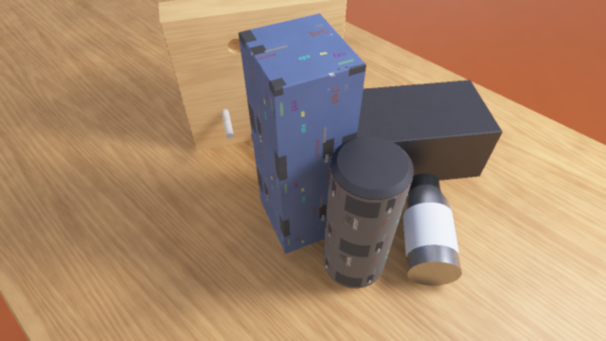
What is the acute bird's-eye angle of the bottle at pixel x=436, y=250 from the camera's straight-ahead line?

Approximately 5°

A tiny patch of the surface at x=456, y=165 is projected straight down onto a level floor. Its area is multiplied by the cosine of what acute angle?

Approximately 90°

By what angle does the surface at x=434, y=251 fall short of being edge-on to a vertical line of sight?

Approximately 79°

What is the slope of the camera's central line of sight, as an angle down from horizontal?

Approximately 50°

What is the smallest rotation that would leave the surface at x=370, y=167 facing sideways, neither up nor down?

Approximately 90°

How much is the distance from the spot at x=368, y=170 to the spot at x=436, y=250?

Approximately 11 cm

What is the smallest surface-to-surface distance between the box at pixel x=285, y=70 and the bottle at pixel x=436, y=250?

Approximately 5 cm

